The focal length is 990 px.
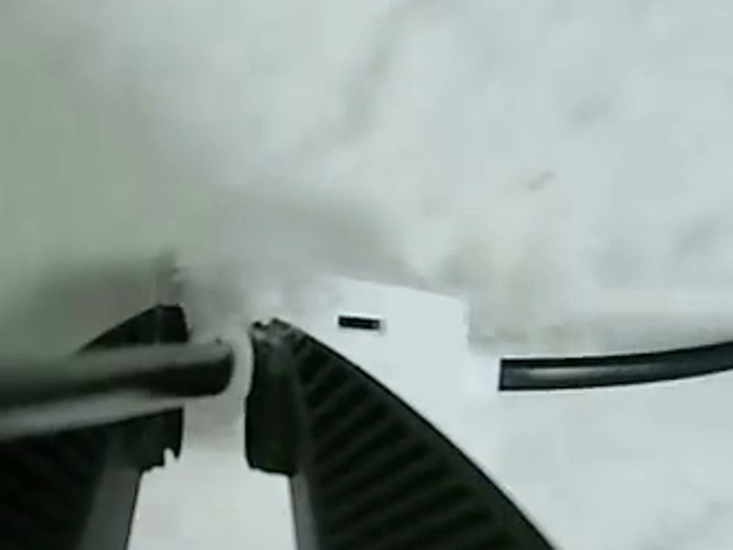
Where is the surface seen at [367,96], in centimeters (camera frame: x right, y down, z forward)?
(0.0, -3.3, 18.2)

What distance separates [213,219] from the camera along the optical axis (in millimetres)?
174

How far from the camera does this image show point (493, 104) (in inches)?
7.37

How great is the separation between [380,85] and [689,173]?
0.198ft

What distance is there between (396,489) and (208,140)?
9.0cm

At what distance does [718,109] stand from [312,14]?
0.261 feet

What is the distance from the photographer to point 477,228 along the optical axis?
0.601 feet

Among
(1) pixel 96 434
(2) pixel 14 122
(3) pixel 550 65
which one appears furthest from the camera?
(3) pixel 550 65

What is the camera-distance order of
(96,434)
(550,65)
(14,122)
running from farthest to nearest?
(550,65)
(14,122)
(96,434)

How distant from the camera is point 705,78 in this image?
0.196 meters

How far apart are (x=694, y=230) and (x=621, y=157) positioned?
19 millimetres

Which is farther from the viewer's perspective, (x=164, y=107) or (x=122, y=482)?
(x=164, y=107)

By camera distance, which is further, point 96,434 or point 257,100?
point 257,100

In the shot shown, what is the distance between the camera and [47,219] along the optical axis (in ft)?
0.550

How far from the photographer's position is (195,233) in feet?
0.566

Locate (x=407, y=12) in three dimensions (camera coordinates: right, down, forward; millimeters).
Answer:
(8, -49, 186)

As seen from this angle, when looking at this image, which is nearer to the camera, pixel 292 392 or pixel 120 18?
pixel 292 392

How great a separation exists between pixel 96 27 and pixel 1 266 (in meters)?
0.046

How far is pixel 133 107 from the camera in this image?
0.569 ft

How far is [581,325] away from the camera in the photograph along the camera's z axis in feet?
0.605

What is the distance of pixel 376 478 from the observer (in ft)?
0.349

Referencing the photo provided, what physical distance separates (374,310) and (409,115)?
0.042m

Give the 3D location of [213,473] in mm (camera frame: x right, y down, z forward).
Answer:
(-26, 33, 168)
